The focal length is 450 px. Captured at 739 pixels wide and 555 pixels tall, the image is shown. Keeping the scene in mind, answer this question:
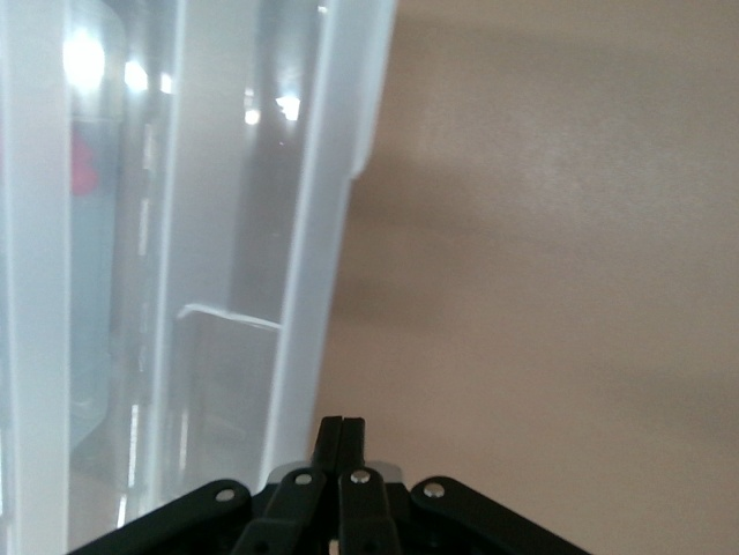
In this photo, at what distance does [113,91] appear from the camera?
12.08 inches

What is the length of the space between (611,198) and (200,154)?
10.82 inches

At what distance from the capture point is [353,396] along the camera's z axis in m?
0.340

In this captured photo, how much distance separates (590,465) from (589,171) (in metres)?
0.205

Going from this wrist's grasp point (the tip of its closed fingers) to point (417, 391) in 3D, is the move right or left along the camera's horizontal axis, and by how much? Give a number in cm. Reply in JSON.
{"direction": "right", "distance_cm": 4.4}

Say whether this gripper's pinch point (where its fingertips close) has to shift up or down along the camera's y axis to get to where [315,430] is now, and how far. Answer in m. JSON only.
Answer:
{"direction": "down", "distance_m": 0.060}

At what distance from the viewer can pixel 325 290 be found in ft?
0.672

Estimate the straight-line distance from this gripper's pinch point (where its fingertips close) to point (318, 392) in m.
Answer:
0.186

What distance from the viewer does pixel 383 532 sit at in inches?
3.50

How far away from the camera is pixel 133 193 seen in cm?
32.6

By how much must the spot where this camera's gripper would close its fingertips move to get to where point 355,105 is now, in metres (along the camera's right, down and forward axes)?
(0.004, -0.127, 0.010)

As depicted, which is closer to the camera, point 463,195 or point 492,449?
point 463,195

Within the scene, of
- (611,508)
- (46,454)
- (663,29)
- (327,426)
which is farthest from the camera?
(611,508)

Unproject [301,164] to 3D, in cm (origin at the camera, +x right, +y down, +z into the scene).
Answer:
(-4.8, -7.7, 30.2)

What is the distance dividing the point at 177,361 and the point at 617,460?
1.098 feet

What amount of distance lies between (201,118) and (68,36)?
9.1 cm

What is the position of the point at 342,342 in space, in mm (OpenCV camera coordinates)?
(-22, 47, 333)

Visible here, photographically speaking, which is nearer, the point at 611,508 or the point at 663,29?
the point at 663,29

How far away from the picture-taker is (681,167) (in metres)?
0.266

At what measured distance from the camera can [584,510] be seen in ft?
1.068

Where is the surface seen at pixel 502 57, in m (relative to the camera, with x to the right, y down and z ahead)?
(0.080, -0.136, 0.271)

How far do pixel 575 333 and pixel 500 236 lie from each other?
0.083m

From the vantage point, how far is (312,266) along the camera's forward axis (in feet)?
0.645

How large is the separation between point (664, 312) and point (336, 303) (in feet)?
0.716

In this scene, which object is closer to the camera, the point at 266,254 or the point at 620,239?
the point at 620,239

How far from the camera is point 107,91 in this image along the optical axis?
12.03 inches

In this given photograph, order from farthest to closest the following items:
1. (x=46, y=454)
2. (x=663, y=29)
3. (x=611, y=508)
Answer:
(x=611, y=508) > (x=46, y=454) > (x=663, y=29)
